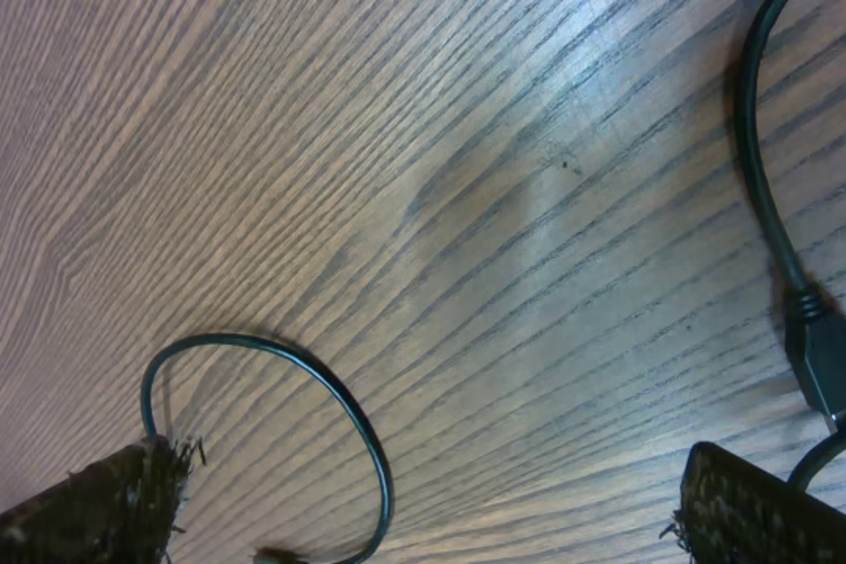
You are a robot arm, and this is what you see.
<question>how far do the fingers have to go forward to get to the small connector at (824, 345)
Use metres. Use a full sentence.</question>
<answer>The small connector at (824, 345) lies ahead of the gripper tips, along the gripper axis, by 0.042 metres.</answer>
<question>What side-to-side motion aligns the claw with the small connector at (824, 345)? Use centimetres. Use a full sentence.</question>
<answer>The lateral move that lines the hand up with the small connector at (824, 345) is 10.1 centimetres to the right.</answer>
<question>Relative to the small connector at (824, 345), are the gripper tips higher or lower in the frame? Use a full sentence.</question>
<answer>In the frame, the gripper tips appear lower than the small connector at (824, 345).</answer>
